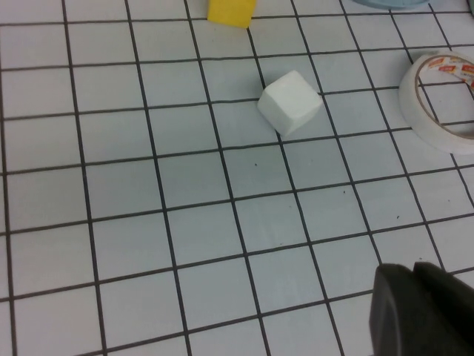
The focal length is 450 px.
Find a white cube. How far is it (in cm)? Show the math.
Position in the image: (290, 102)
Endpoints: (268, 120), (309, 85)
Apparent size = √((309 − 268)² + (120 − 85)²) = 54 px
Real size ≈ 4.3 cm
Distance = focal length × real size / apparent size = 450 × 4.3 / 54 = 35.8 cm
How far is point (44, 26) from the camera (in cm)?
37.3
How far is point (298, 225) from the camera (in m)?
0.347
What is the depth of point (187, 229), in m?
0.327
